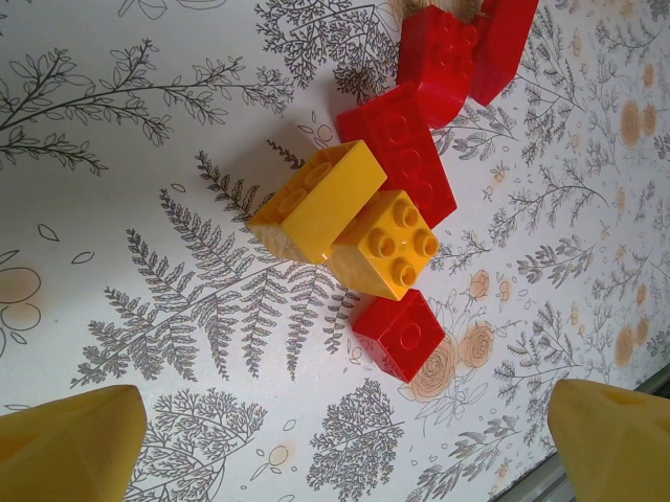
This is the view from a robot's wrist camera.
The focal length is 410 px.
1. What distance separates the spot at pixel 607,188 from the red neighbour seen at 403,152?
0.251 m
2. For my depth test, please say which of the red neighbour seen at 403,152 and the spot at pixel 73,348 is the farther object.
the red neighbour seen at 403,152
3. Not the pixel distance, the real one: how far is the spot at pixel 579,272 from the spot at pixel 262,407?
0.271 m
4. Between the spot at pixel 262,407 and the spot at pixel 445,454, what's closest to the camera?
the spot at pixel 262,407
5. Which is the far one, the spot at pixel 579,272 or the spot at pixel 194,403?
the spot at pixel 579,272
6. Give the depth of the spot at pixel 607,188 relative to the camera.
0.336 m
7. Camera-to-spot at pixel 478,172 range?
0.242 m
